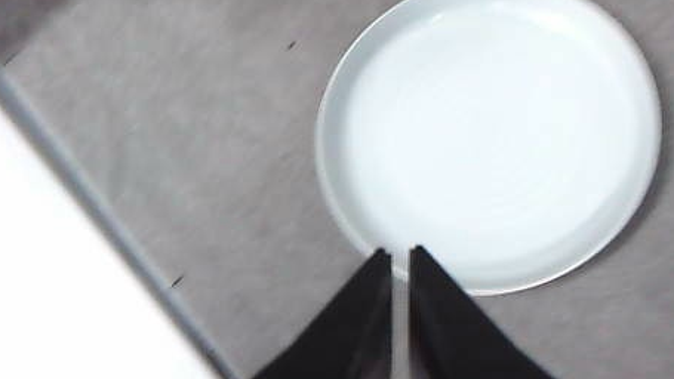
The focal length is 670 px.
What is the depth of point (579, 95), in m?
0.376
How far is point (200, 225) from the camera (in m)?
0.400
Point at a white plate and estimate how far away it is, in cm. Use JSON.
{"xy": [489, 125], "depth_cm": 38.1}
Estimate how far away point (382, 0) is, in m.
0.434
